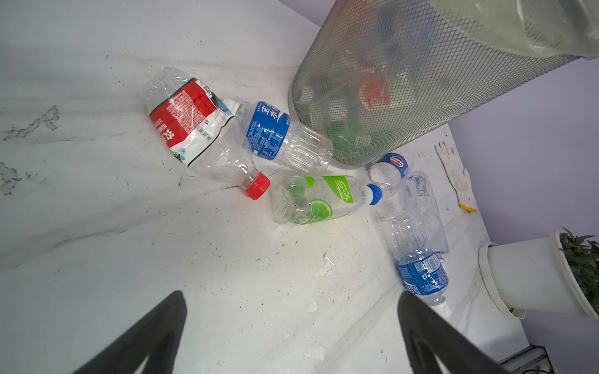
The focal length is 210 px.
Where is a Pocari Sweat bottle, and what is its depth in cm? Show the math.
Pixel: (421, 269)
Opposite edges: (400, 275), (437, 257)
Size in pixels = sqrt((437 - 400)**2 + (275 - 257)**2) = 41 px
Real size ~ 6.4 cm
Distance = focal length * real size / size in pixels = 210 * 6.4 / 41 = 32.8 cm
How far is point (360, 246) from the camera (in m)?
0.352
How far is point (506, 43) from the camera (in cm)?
16.8
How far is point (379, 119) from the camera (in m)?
0.280
